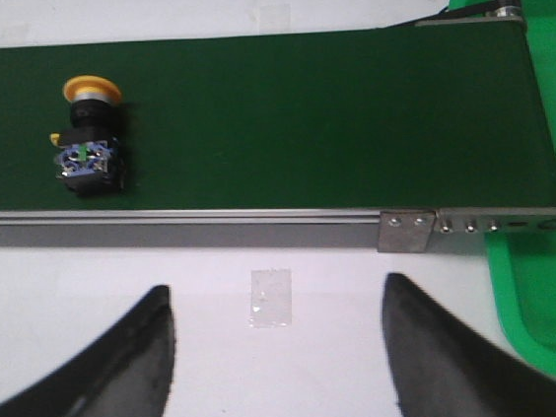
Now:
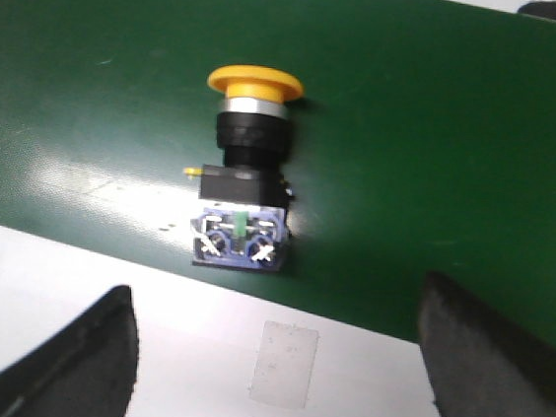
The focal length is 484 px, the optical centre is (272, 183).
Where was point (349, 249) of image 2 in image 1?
[281, 171]
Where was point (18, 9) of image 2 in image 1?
[57, 96]
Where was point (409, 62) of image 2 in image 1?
[293, 67]
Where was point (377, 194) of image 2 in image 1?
[290, 137]
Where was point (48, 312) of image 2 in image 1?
[92, 304]
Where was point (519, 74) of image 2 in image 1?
[357, 57]
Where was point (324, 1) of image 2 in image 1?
[237, 50]
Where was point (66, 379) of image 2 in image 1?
on the gripper
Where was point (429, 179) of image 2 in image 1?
[320, 122]
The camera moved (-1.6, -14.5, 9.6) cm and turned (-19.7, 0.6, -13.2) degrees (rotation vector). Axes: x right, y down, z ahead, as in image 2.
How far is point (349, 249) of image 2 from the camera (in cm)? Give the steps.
In image 1: (281, 171)
Lens distortion: small
Without the rotation = (281, 171) rotated by (19.7, -0.6, 13.2) degrees = (299, 0)
Disparity in y = 0 - 249 = -249 px
Pixels from centre = 0 - 183 = -183 px
Depth = (focal length * move down - pixels from centre * move ahead) / disparity = (484 * (-14.5) - (-183) * 9.6) / (-249) = (-7018 - (-1756.8)) / (-249) = -5261.2 / (-249) = 21.1 cm
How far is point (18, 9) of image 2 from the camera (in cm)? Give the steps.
In image 1: (57, 96)
Lens distortion: small
Without the rotation = (57, 96) rotated by (19.7, -0.6, 13.2) degrees = (68, -154)
Disparity in y = -154 - 9 = -163 px
Pixels from centre = -154 - 183 = -337 px
Depth = (focal length * move down - pixels from centre * move ahead) / disparity = (484 * (-14.5) - (-337) * 9.6) / (-163) = (-7018 - (-3235.2)) / (-163) = -3782.8 / (-163) = 23.2 cm
